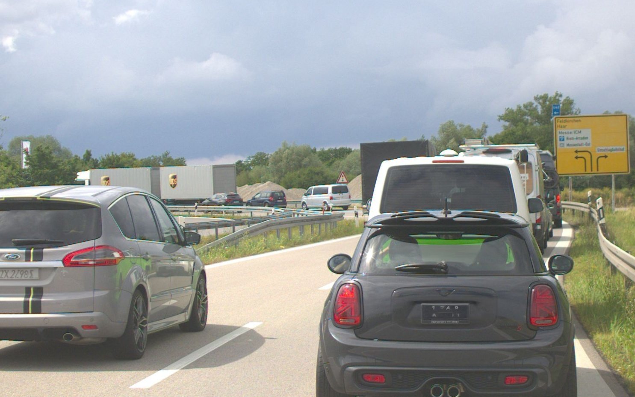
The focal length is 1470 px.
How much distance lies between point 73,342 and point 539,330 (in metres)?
4.71

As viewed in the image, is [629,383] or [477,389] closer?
[477,389]

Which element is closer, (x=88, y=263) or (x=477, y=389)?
(x=477, y=389)

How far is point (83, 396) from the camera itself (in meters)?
11.5

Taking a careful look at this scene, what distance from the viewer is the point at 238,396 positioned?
11.1 m

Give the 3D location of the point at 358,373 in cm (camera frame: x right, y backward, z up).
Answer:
(27, -936, -111)

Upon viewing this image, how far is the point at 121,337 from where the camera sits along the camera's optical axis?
41.8ft

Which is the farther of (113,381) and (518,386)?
(113,381)

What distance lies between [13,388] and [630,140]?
71.3m

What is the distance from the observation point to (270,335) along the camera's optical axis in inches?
633

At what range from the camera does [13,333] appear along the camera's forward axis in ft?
39.8

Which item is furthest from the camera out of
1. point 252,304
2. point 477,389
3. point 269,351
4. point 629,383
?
point 252,304

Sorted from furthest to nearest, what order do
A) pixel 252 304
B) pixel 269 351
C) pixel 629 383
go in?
pixel 252 304 → pixel 269 351 → pixel 629 383

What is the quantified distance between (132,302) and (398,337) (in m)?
4.11

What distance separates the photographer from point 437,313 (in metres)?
9.30

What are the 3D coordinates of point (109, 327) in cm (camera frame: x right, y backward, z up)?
(-178, -1250, -109)

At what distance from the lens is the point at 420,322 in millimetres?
9378

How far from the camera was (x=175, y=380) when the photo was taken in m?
12.1

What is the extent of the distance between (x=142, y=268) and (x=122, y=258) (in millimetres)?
528

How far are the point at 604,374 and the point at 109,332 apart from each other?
424 cm

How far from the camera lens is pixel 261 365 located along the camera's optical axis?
13111 mm

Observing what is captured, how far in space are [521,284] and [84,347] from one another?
4.35m

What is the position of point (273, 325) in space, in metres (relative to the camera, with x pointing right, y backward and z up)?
(-0.52, -17.29, -1.50)
